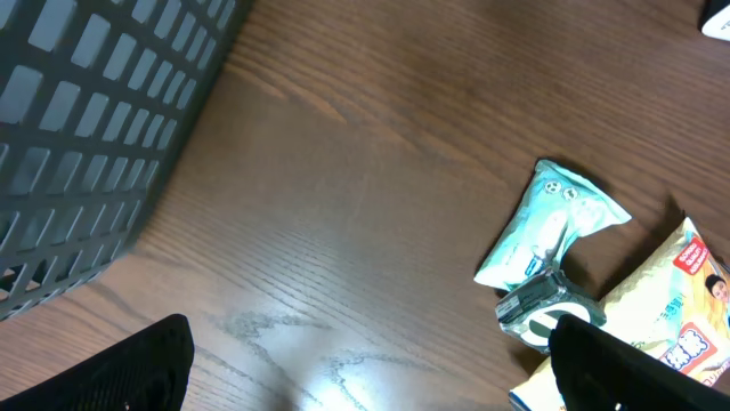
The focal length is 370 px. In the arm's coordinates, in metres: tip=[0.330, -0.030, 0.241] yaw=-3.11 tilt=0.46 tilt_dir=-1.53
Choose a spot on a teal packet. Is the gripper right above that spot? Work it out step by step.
Teal packet: pixel (566, 210)
Spot straight below the gripper: (366, 244)
Offset right in the image ≈ 0.168 m
Offset up in the image ≈ 0.034 m
Image right, in the arm's axes = (cos(yaw), sin(yaw)) = (cos(-3.11), sin(-3.11)) = (-1.000, -0.032)
Image up, in the arm's axes = (-sin(yaw), cos(yaw)) = (0.032, -1.000)
Move = offset right × image right + offset up × image up = 0.168 × (-1.000, -0.032) + 0.034 × (0.032, -1.000) = (-0.167, -0.039) m
Target = tip + move = (0.330, -0.030) + (-0.167, -0.039) = (0.163, -0.069) m
Distance to move = √((-0.167)² + (-0.039)²) = 0.171 m
Lined up (within 0.02 m)? 0.171 ≥ 0.02, so no
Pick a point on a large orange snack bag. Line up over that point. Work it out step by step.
Large orange snack bag: pixel (665, 307)
Spot straight below the gripper: (366, 244)
Offset right in the image ≈ 0.238 m
Offset up in the image ≈ -0.043 m
Image right, in the arm's axes = (cos(yaw), sin(yaw)) = (cos(-3.11), sin(-3.11)) = (-1.000, -0.032)
Image up, in the arm's axes = (-sin(yaw), cos(yaw)) = (0.032, -1.000)
Move = offset right × image right + offset up × image up = 0.238 × (-1.000, -0.032) + (-0.043) × (0.032, -1.000) = (-0.239, 0.035) m
Target = tip + move = (0.330, -0.030) + (-0.239, 0.035) = (0.091, 0.005) m
Distance to move = √((-0.239)² + 0.035²) = 0.242 m
Lined up already (within 0.02 m)? 0.242 ≥ 0.02, so no
